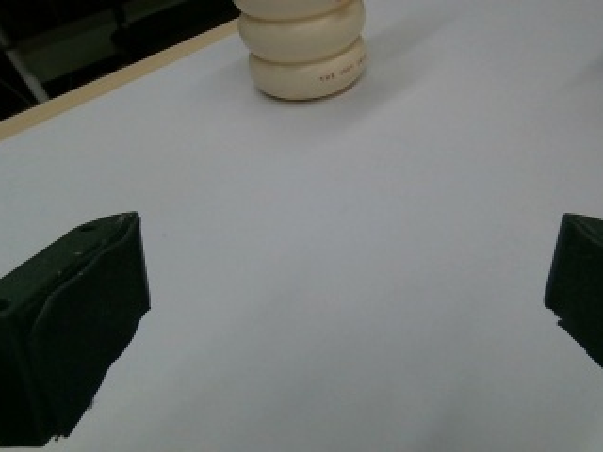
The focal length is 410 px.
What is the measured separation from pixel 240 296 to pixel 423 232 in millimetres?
104

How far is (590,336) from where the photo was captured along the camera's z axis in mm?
78

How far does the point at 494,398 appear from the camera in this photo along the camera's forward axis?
157 millimetres

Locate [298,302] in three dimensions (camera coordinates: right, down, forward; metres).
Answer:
(-0.001, 0.038, 0.203)

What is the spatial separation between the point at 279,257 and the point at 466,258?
98 millimetres

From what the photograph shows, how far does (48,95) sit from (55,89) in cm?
4.8

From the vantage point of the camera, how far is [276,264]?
22.2 centimetres

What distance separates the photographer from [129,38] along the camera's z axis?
3.346ft

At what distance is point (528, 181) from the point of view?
23.8 centimetres

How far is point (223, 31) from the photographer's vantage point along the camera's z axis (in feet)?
1.779

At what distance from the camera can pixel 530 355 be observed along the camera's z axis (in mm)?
166

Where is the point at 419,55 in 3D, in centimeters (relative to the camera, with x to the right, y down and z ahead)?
(10.8, -15.7, 37.1)

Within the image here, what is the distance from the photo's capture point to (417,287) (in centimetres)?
19.8

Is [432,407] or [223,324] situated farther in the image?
[223,324]

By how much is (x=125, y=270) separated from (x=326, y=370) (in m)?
0.116

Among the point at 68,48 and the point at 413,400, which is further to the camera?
the point at 68,48

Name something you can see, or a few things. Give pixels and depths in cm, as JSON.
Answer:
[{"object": "cup", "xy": [300, 51], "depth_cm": 30.4}]
